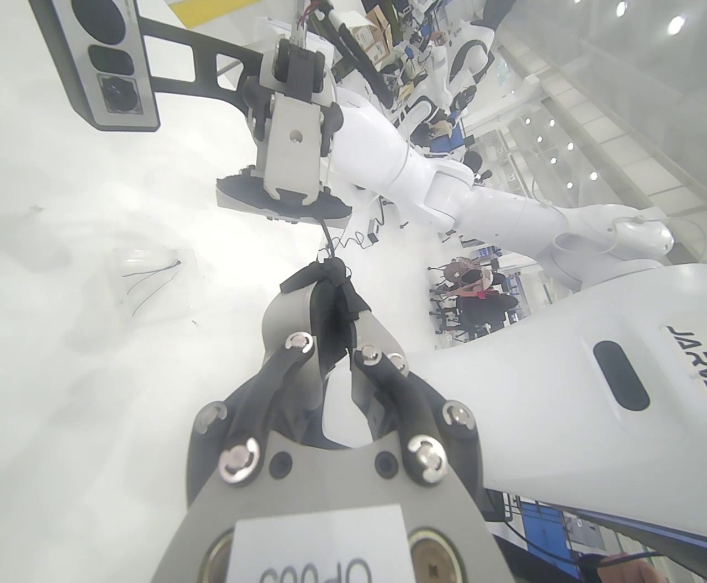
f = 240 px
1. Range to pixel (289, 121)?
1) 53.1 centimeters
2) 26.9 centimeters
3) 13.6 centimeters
3)
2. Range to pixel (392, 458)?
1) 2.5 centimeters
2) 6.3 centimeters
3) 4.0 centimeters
2)
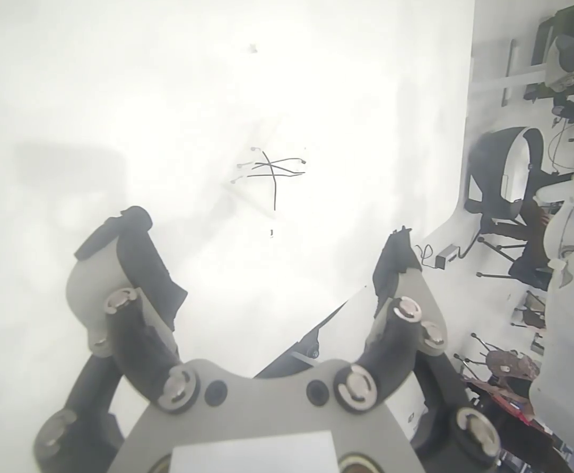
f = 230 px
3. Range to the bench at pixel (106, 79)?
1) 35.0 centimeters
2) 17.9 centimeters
2)
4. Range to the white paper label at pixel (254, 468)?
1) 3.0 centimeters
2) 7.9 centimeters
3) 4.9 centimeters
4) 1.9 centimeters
3)
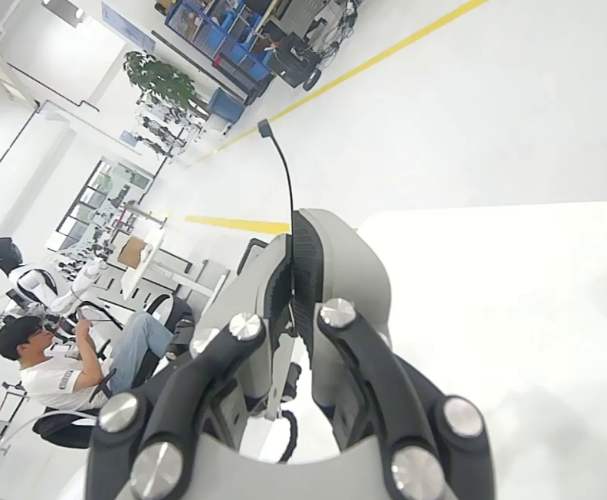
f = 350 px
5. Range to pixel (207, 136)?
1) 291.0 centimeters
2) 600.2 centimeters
2)
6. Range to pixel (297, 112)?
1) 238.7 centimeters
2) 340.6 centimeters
2)
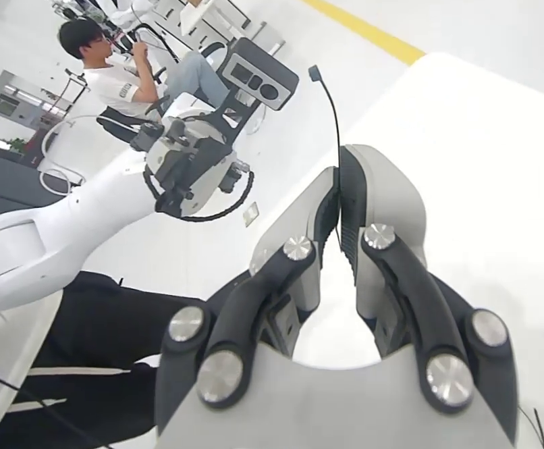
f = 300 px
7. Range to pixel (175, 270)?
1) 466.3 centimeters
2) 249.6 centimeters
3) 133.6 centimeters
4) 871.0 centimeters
2)
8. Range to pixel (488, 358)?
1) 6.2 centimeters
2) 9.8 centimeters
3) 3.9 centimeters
1)
